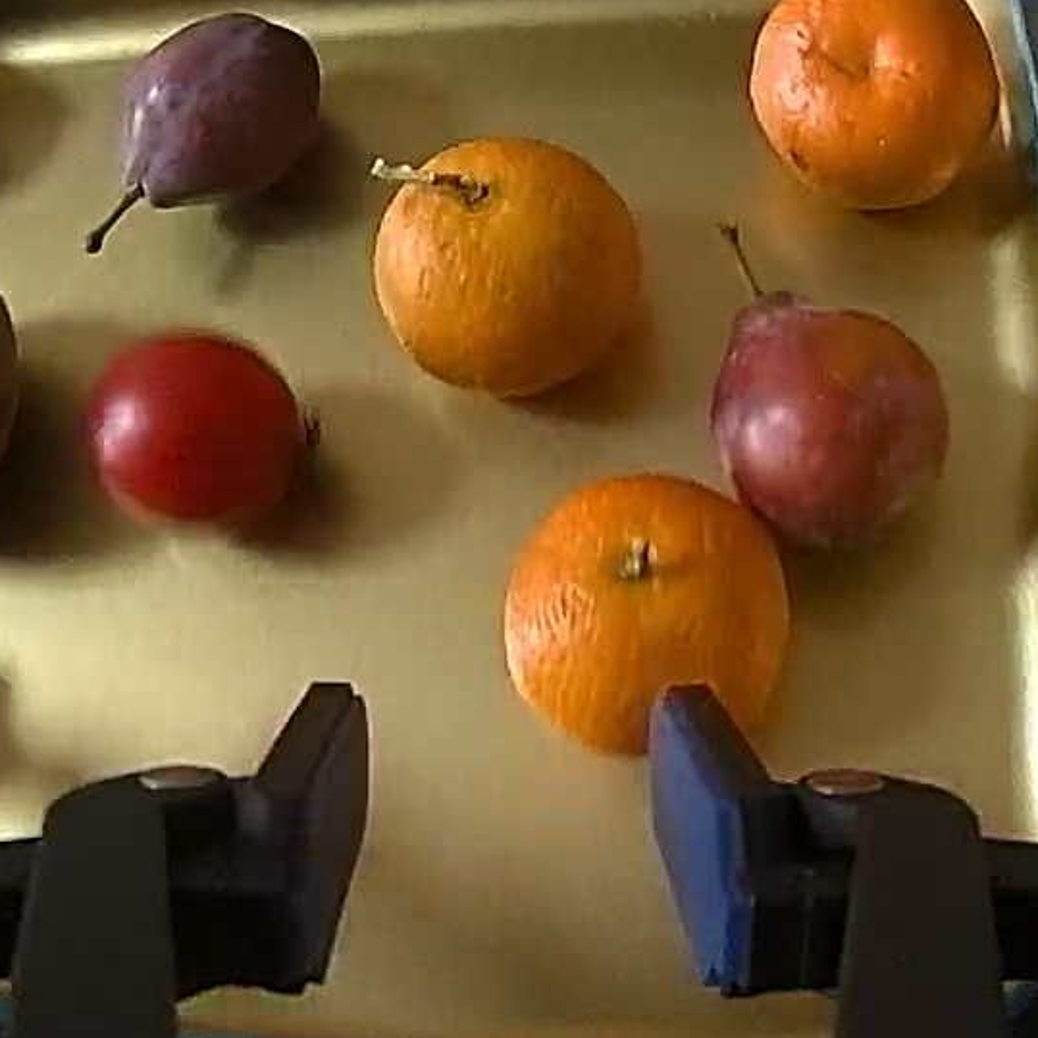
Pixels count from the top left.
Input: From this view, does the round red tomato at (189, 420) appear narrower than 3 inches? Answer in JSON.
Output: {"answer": true}
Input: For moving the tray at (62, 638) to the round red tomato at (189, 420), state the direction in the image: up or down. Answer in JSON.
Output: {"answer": "up"}
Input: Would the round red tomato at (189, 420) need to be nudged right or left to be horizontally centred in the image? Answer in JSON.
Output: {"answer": "right"}
